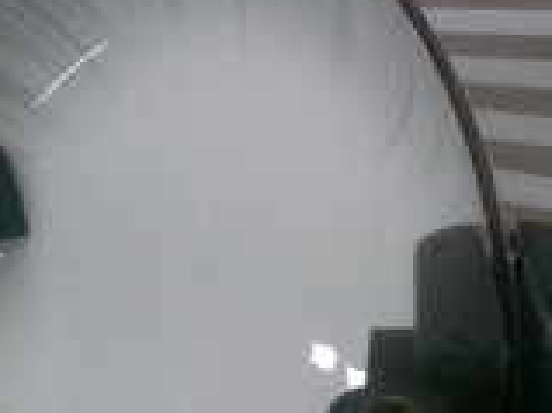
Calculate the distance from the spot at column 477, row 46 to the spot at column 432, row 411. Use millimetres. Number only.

249

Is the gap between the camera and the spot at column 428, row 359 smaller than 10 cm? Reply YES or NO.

YES

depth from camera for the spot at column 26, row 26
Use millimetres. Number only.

197

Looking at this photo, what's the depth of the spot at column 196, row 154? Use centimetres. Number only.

18.5

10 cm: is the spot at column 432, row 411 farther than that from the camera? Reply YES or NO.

NO

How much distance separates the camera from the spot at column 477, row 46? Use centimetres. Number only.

29.2

